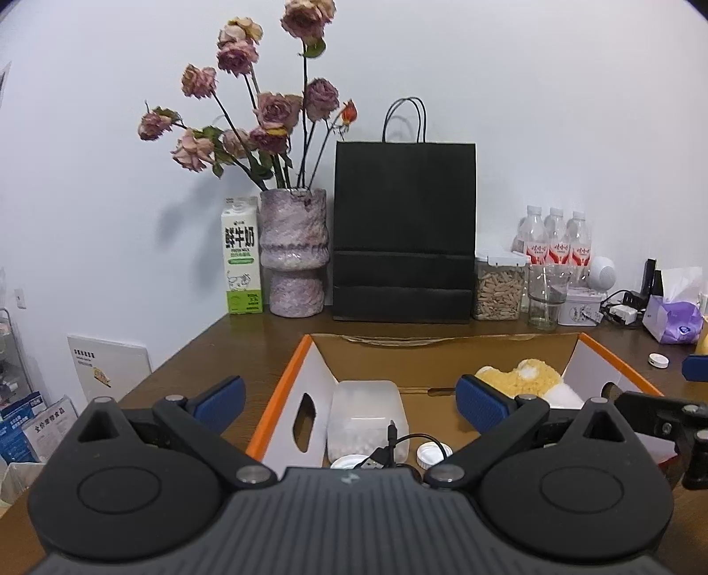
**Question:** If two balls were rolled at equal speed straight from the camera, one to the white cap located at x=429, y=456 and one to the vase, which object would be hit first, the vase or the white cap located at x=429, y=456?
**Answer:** The white cap.

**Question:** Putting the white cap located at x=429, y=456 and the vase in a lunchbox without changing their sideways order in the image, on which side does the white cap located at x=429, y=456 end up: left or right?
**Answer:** Right.

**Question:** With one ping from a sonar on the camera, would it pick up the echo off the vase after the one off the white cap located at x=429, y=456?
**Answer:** Yes.

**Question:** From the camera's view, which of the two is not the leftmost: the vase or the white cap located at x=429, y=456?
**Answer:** The white cap.

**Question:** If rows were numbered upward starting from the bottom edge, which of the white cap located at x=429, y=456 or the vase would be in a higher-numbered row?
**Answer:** The vase.

